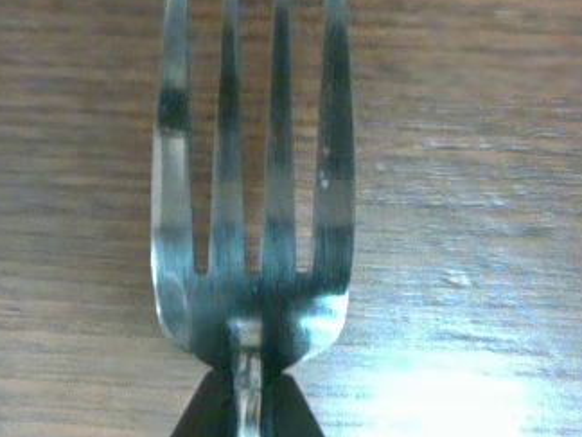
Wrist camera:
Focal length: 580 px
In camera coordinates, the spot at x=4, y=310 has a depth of 10.2 centimetres.
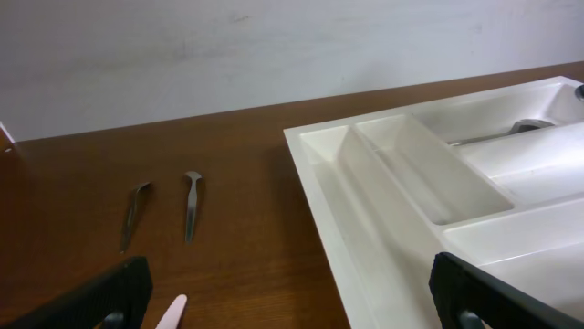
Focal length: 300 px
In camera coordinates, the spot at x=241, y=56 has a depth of 54.7 centimetres.
